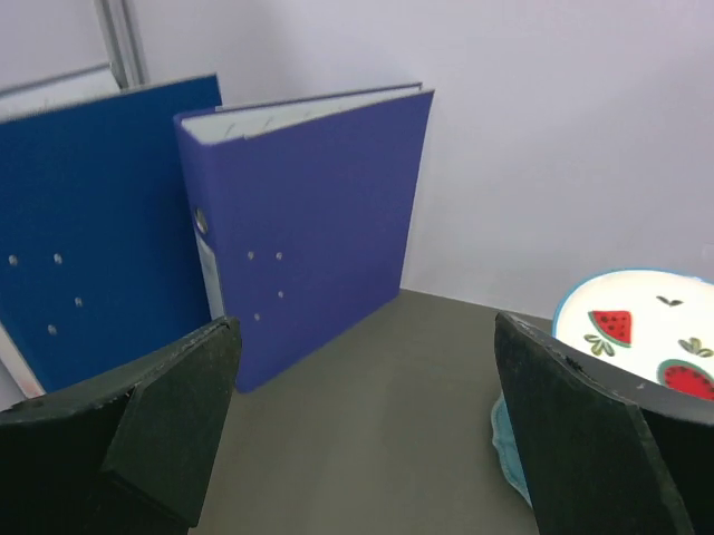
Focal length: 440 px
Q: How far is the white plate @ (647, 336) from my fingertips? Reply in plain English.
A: Looks like 272 millimeters.
